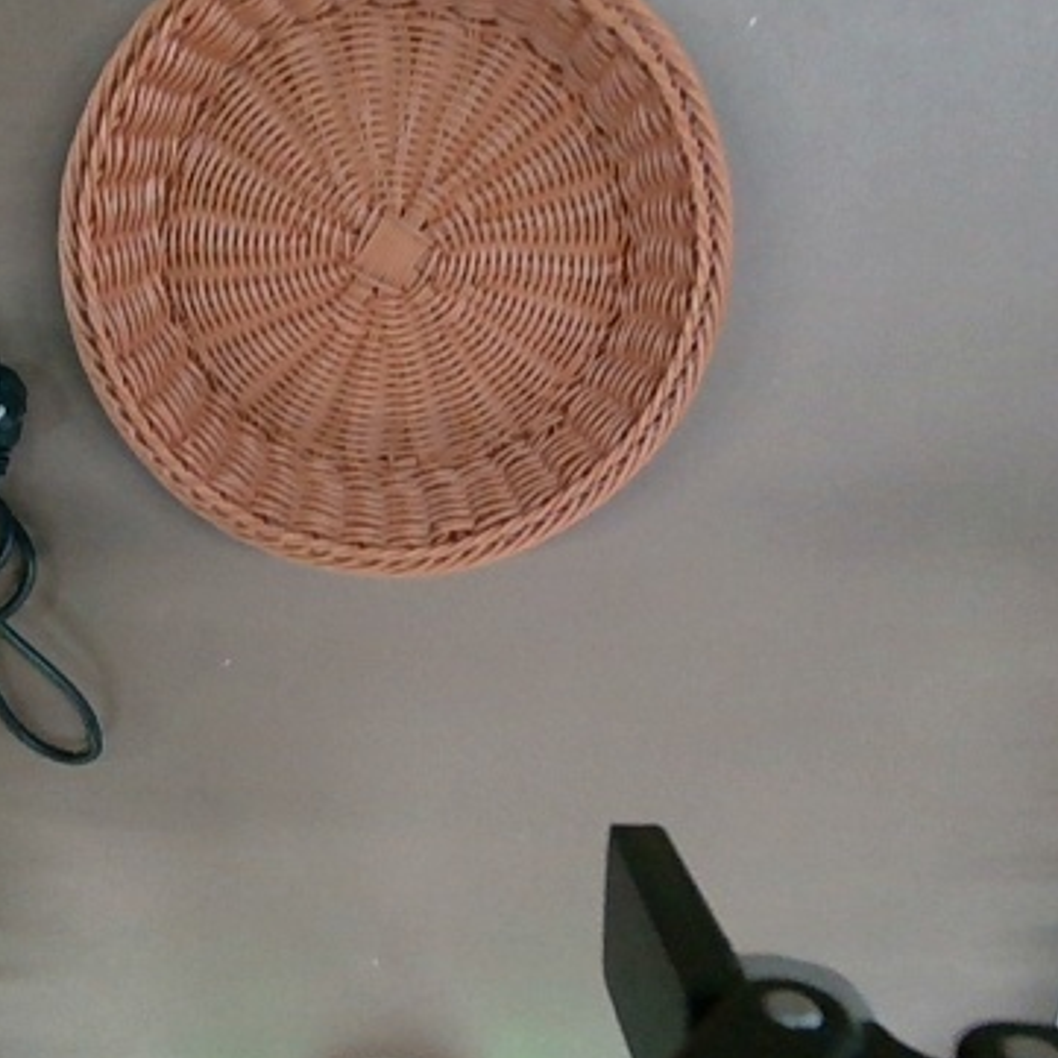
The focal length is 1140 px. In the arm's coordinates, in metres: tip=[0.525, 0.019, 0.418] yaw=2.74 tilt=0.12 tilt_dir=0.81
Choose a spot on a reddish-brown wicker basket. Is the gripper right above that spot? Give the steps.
Reddish-brown wicker basket: pixel (394, 244)
Where the gripper would land: (368, 360)
Error right in the picture ≈ 0.012 m
Error up in the picture ≈ 0.055 m
Picture right, in the arm's axes = (cos(yaw), sin(yaw)) = (cos(2.74), sin(2.74)) = (-0.920, 0.391)
Picture up, in the arm's axes = (-sin(yaw), cos(yaw)) = (-0.391, -0.920)
Move = error right · picture right + error up · picture up = 0.012 · (-0.920, 0.391) + 0.055 · (-0.391, -0.920) = (-0.033, -0.046) m
Target = tip + move = (0.525, 0.019) + (-0.033, -0.046) = (0.492, -0.027) m
Distance to move = √((-0.033)² + (-0.046)²) = 0.057 m
Lined up (within 0.02 m)? 0.057 ≥ 0.02, so no
